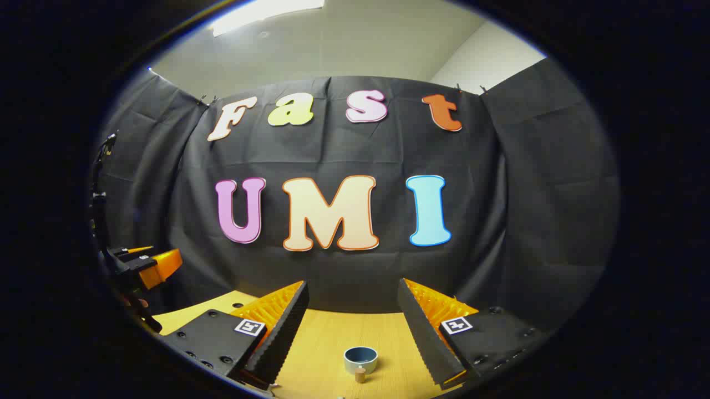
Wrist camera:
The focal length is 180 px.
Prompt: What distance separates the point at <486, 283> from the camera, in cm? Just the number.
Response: 57.9

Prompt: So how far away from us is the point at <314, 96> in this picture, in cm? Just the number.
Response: 69.9

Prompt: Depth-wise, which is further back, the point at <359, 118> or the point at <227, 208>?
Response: point at <359, 118>

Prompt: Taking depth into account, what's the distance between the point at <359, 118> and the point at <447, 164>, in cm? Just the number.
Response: 45.5

